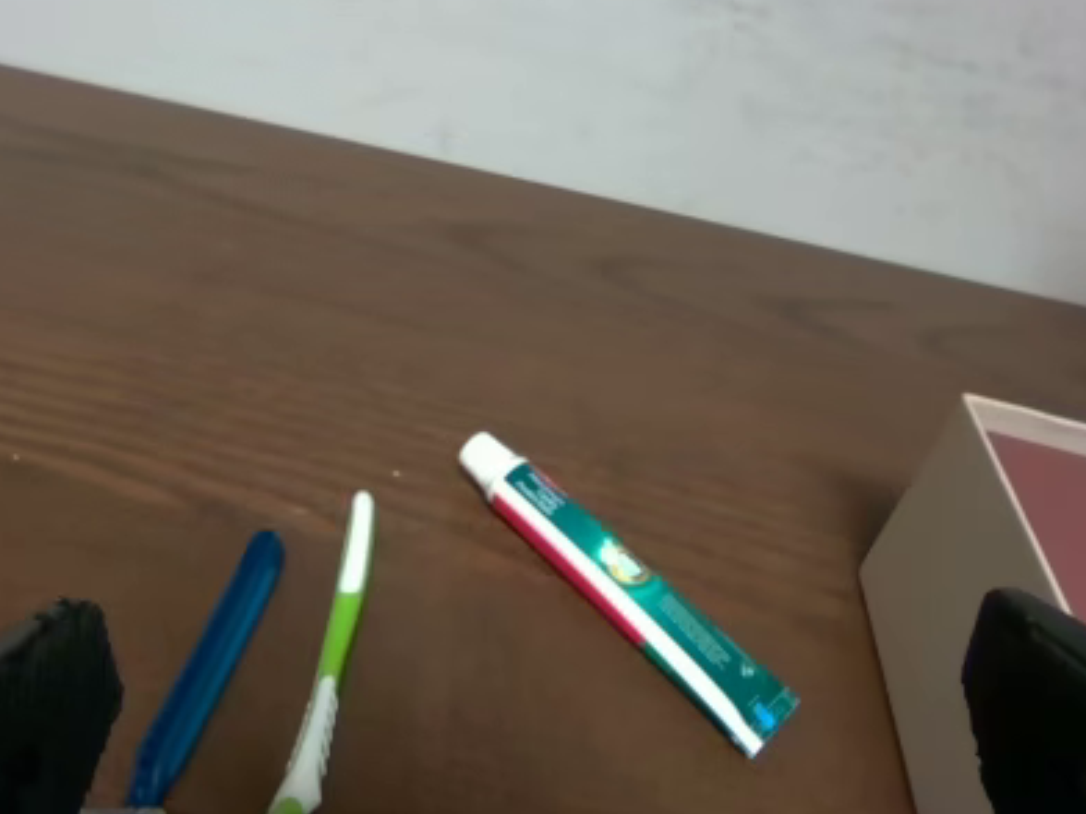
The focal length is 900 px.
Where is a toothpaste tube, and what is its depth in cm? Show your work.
Location: (730, 685)
Edge pixels: (459, 451), (774, 727)
Apparent size = sqrt((774 - 459)^2 + (727 - 451)^2) = 419 px
True size ≈ 14.4 cm
Distance from the camera = focal length * true size / apparent size = 900 * 14.4 / 419 = 30.9 cm
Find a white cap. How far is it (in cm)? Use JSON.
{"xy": [486, 458], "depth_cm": 34.2}
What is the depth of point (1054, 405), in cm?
50.5
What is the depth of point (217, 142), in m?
0.56
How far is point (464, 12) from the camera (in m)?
0.56
